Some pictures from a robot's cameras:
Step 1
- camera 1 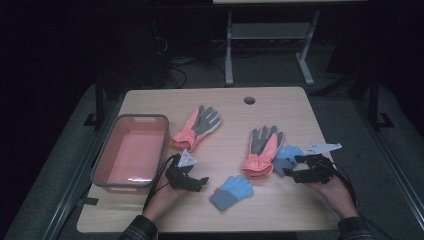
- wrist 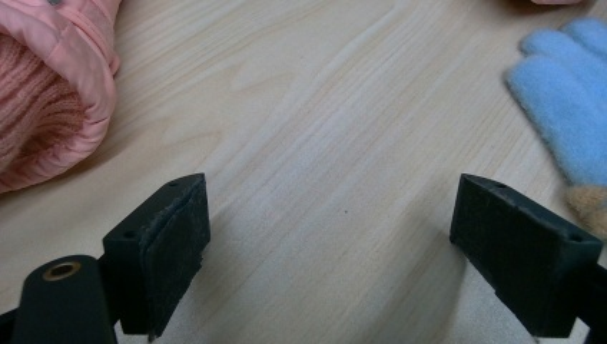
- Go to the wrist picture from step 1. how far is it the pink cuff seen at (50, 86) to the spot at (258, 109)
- Roughly 67 mm.
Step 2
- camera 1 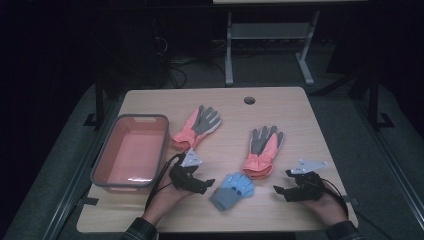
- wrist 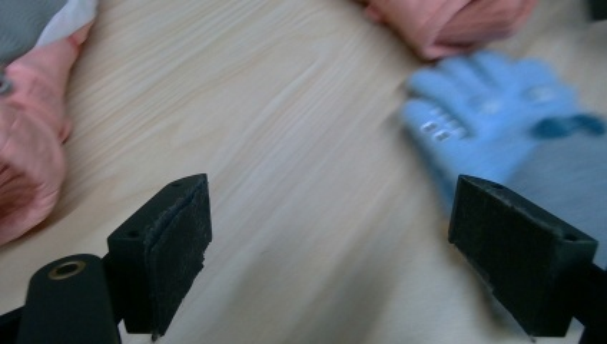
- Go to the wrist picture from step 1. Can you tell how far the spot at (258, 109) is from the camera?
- It's 128 mm away.
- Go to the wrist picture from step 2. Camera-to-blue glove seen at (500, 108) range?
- Depth: 154 mm.
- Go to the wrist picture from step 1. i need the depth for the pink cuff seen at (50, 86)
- Close to 86 mm.
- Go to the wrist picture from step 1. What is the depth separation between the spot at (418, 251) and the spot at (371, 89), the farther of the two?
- About 32 mm further away.
